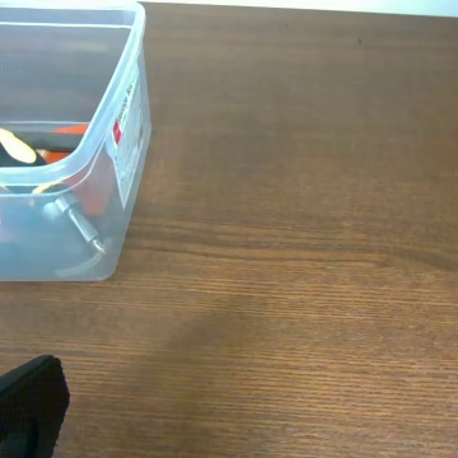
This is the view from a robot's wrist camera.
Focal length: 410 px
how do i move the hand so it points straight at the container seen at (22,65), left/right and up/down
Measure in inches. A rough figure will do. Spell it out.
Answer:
left seven inches, up two inches
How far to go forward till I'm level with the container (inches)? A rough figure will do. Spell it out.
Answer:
ten inches
